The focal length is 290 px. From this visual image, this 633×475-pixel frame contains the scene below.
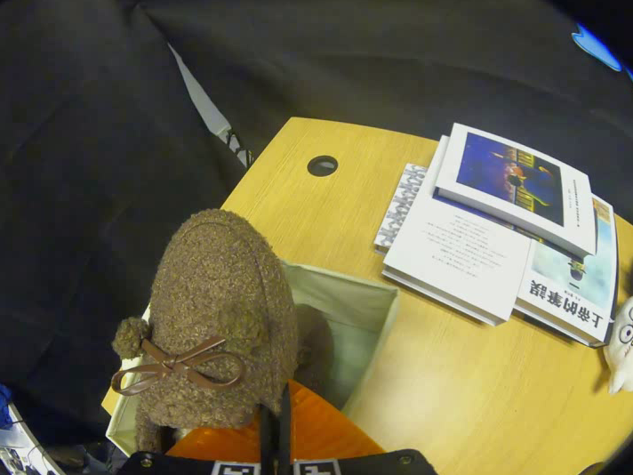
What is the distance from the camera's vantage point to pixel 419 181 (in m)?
0.425

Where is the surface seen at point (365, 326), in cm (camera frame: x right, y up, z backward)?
(5.9, -11.5, -32.0)

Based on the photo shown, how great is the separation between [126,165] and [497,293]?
2.721 feet

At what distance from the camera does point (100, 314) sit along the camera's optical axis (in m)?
0.675

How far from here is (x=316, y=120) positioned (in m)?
0.643

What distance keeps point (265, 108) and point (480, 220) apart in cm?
61.0

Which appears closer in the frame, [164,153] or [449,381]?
[449,381]

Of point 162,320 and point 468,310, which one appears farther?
point 468,310

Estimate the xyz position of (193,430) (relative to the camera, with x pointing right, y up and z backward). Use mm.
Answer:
(-43, -81, -77)

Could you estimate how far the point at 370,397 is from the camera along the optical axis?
0.307 metres

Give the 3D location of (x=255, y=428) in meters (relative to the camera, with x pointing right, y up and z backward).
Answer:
(-0.021, -0.081, -0.085)

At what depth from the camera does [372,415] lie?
0.291 m

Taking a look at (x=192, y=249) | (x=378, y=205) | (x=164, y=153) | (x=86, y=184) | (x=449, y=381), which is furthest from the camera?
(x=164, y=153)

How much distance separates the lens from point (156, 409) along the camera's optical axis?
83mm

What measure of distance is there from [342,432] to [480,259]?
29.1 cm

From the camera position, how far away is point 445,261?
1.022 feet

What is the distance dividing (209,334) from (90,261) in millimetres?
766

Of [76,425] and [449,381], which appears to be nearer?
[449,381]

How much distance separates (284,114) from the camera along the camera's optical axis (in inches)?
27.00

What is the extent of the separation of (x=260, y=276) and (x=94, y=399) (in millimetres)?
1120

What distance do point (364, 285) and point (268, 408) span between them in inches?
5.49

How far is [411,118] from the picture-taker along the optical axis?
0.534m

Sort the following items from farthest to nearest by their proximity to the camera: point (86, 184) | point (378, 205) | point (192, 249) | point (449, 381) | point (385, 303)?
point (86, 184), point (378, 205), point (449, 381), point (385, 303), point (192, 249)
